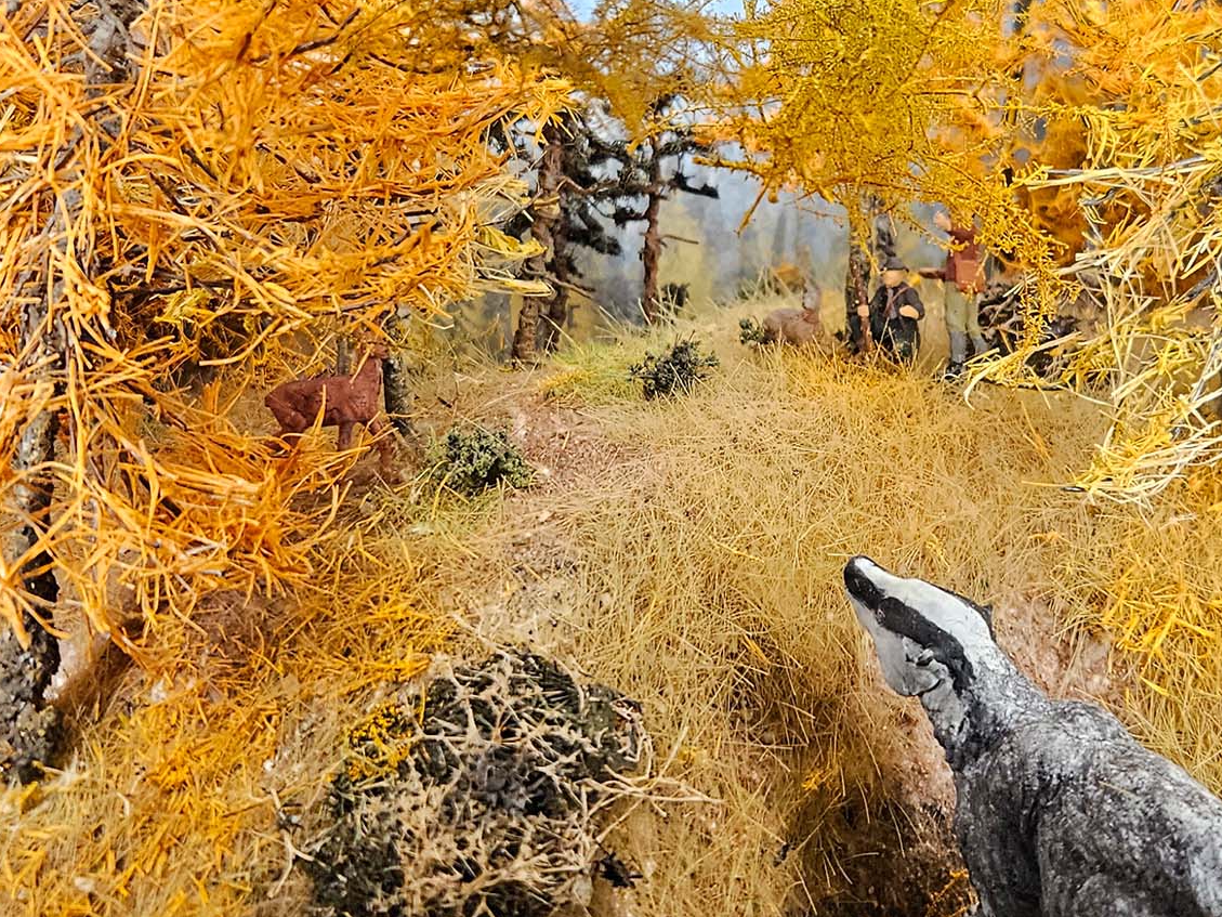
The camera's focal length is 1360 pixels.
Distance of pixel column 850, row 22 relative to the deer figurine at column 338, row 404? Answer: I'd say 112 mm.
How far is the deer figurine at column 338, row 404 from where the picture was taken? Answer: 237 mm.
I need to know if pixel column 850, row 22 is closer than 380 mm to the camera. Write 1 for yes and 0 for no. Answer: 1
From the camera, how far is pixel column 369, row 312? Answer: Estimated at 236 mm.
